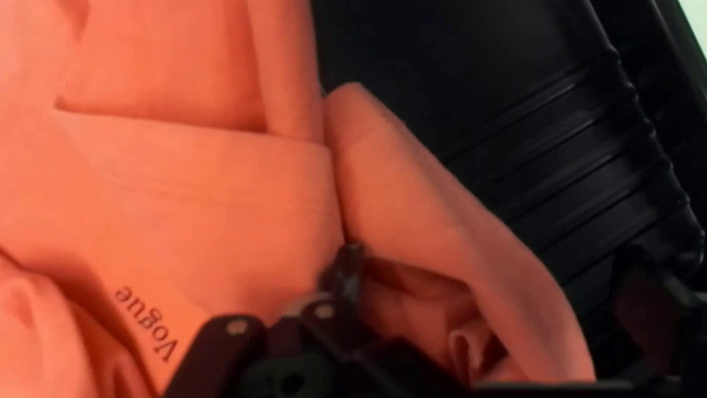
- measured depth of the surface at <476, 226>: 16.5 cm
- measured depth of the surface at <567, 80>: 21.6 cm
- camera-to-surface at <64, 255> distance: 18.5 cm
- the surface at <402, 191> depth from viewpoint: 16.0 cm
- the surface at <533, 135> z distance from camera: 21.4 cm
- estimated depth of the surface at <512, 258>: 16.5 cm
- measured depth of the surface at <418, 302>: 16.1 cm
